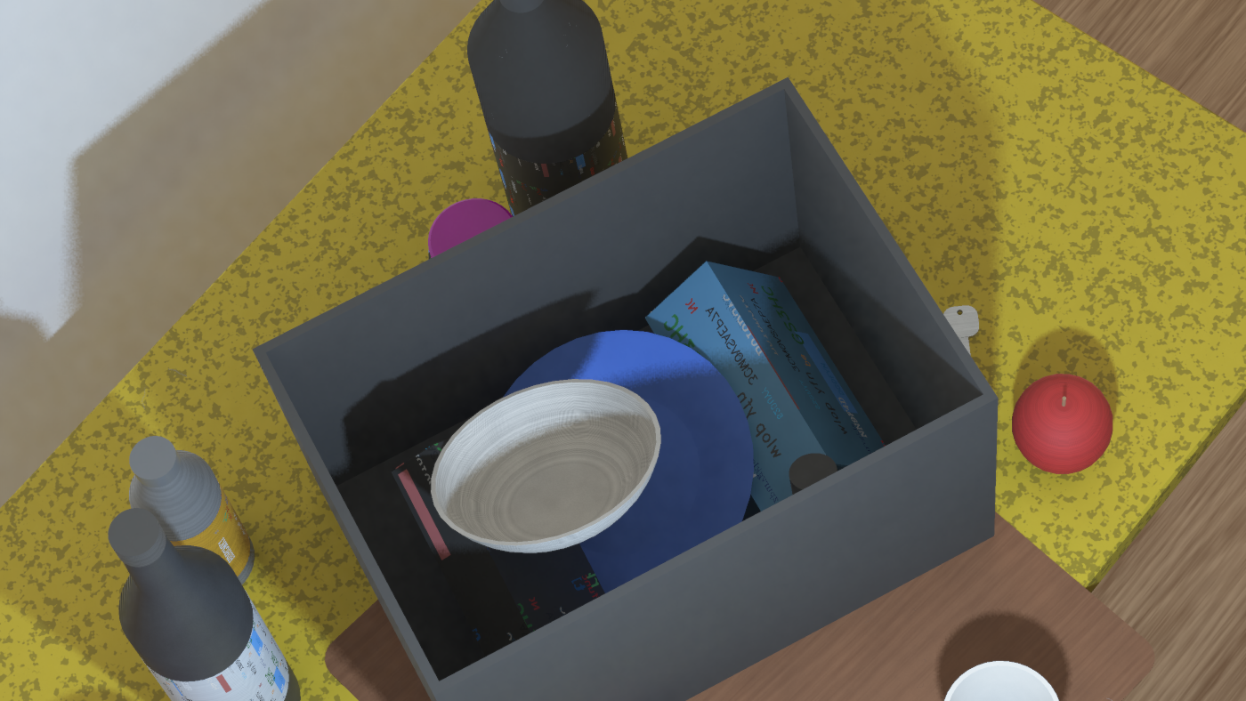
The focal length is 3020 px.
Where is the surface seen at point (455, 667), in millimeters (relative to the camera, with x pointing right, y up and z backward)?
(-111, -210, -2002)

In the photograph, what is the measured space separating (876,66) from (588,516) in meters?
0.48

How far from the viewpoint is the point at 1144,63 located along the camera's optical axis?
3.17 meters

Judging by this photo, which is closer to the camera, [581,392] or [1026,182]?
[581,392]

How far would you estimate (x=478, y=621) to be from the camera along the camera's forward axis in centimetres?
189.6

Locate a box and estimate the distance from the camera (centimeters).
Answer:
(768,371), 195.5 centimeters

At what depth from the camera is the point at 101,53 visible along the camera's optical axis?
2064 mm

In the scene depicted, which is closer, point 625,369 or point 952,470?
point 952,470

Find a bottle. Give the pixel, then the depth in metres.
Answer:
[194, 619], 1.809 metres

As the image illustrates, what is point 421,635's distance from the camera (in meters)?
2.01

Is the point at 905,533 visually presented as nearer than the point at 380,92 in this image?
Yes

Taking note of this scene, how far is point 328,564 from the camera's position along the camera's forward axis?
2.05m

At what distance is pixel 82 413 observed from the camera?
2.33 m

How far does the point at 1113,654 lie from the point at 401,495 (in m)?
0.49

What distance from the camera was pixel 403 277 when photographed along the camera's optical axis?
188.5cm

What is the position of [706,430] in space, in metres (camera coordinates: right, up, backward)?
(0.054, -0.052, -1.977)

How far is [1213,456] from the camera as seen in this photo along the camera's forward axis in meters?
2.98

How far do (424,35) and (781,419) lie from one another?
2.024 ft

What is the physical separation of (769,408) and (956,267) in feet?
0.72
